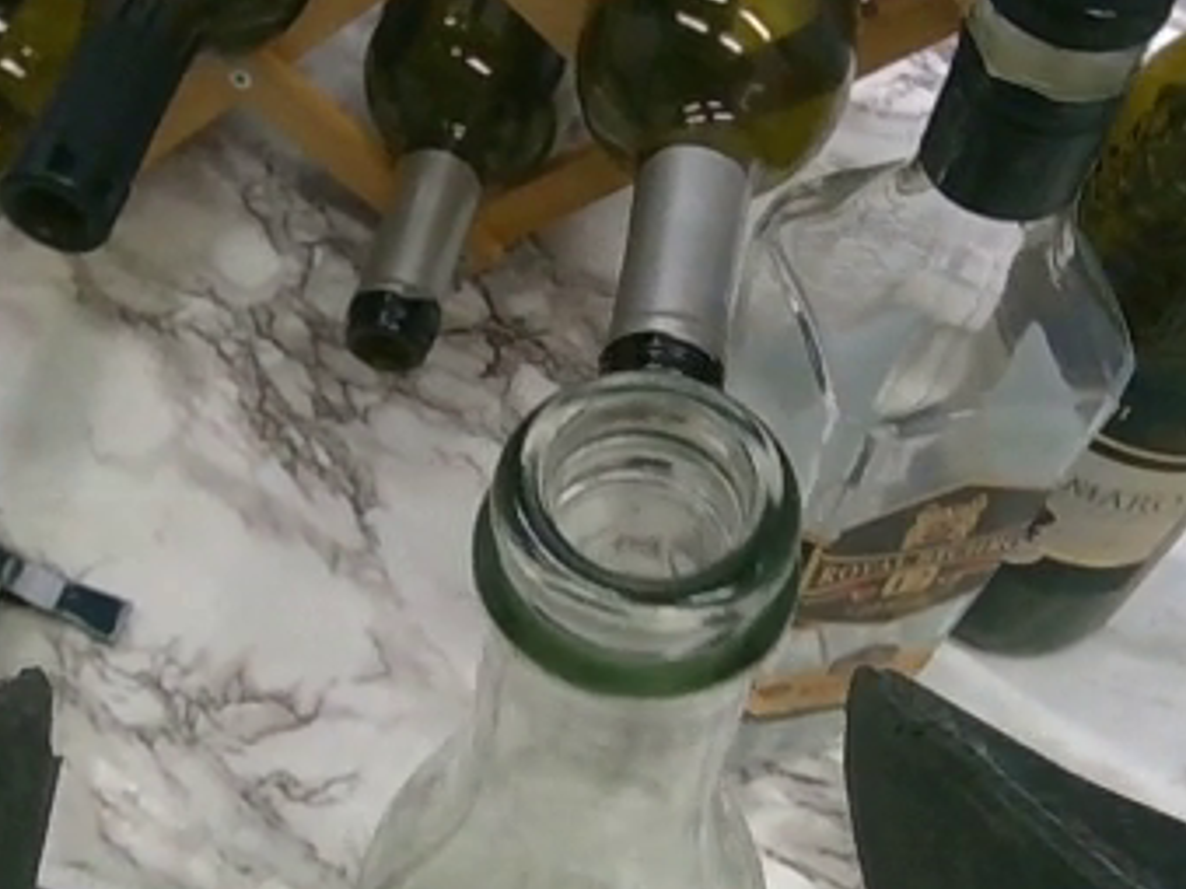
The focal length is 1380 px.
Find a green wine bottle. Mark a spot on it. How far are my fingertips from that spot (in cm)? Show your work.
Where the fingertips would meet: at (443, 711), depth ≈ 14.9 cm
Green wine bottle: at (715, 47), depth ≈ 34.2 cm
Forward = object depth - fingertip depth = 34.2 - 14.9 = 19.3 cm
Right of the fingertips ≈ 6.0 cm
Down from the fingertips ≈ -14.0 cm
Straight-line distance = √(forward² + right² + down²) = √(19.3² + 6.0² + (-14.0)²) = 24.6 cm
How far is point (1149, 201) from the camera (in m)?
0.30
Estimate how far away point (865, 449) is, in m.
0.27
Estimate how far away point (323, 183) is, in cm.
55.0
